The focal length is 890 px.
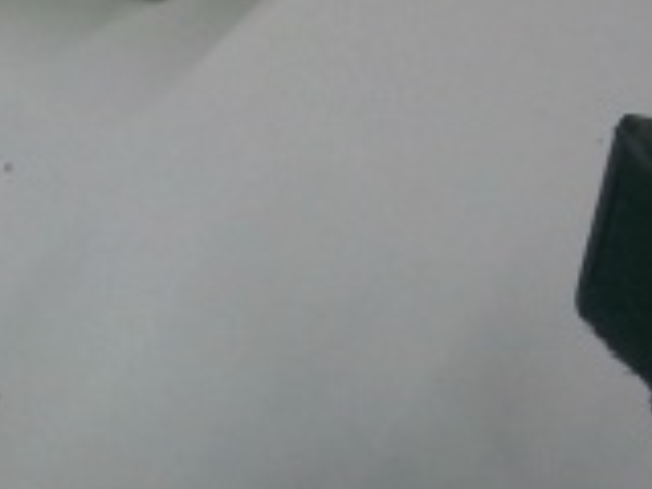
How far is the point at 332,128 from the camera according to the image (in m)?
0.187

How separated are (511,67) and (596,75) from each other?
16 mm

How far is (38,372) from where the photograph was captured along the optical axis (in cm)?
15.2

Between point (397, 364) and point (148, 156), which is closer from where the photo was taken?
point (397, 364)

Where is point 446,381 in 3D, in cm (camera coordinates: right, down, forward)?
(1.8, 2.1, 14.7)

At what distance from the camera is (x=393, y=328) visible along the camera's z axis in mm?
154

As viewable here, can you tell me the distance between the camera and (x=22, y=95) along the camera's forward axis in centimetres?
20.5

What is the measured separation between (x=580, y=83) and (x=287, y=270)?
7.1 cm

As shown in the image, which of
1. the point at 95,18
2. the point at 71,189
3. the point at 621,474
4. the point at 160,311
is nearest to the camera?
the point at 621,474

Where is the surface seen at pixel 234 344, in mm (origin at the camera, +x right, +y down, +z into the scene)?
(-16, 17, 154)

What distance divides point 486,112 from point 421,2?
0.041 meters

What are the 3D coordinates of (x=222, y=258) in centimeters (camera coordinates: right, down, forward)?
(-2.0, 0.3, 16.6)

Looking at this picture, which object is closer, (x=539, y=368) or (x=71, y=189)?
(x=539, y=368)

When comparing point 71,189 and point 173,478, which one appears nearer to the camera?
point 173,478

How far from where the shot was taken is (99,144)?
19.0 centimetres

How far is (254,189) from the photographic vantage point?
0.581 feet

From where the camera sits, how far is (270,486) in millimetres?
137

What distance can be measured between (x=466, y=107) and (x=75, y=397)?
9.6 centimetres

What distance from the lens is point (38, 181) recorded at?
18.5 centimetres

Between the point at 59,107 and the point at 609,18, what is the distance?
121mm

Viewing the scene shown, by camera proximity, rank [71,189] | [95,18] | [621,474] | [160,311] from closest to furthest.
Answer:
[621,474] → [160,311] → [71,189] → [95,18]

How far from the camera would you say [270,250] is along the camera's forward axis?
6.56 inches

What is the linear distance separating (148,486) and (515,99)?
104 millimetres
